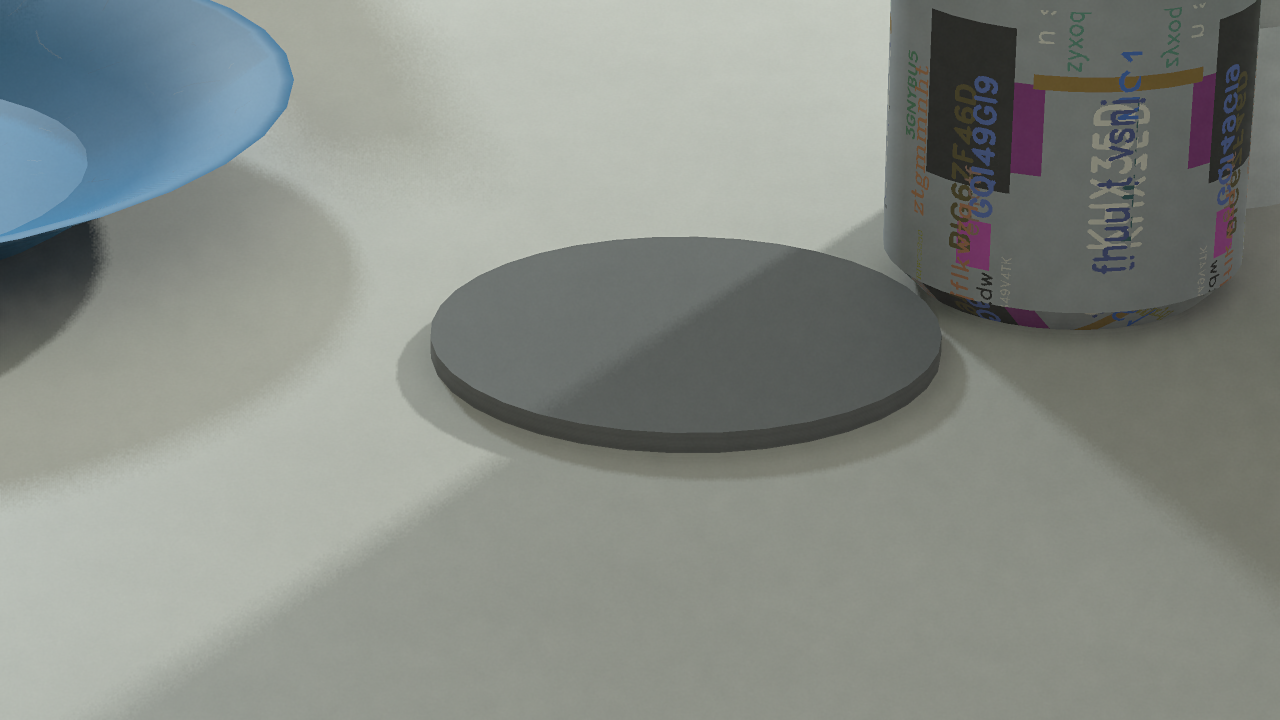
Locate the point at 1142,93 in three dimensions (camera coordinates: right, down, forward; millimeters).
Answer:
(94, -50, 664)

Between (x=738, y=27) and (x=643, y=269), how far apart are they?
0.568 feet

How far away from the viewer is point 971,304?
689 millimetres

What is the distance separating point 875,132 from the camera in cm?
79.4

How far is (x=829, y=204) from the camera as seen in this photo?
75.2cm

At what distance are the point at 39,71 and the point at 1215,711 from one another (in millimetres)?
365

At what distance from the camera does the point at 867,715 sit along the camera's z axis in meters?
0.545

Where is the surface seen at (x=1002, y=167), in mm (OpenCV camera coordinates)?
(69, -37, 672)

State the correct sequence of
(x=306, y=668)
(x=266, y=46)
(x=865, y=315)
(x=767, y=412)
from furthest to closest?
(x=266, y=46)
(x=865, y=315)
(x=767, y=412)
(x=306, y=668)

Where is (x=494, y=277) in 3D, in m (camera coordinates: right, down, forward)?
(-0.029, -0.016, 0.702)

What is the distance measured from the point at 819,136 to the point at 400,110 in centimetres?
9.6

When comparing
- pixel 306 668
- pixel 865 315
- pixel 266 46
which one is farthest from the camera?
pixel 266 46

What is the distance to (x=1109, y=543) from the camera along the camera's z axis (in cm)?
60.1

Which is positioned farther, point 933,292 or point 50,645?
point 933,292

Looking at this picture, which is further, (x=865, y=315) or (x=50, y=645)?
(x=865, y=315)

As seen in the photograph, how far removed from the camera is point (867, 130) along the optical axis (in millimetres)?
795

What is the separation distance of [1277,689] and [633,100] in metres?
0.301

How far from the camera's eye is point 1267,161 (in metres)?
0.747

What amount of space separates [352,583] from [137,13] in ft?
0.868

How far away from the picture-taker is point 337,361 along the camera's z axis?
0.672m

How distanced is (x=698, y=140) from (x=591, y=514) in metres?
0.195

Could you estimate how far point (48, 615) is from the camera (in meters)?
0.575

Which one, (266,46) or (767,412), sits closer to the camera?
(767,412)
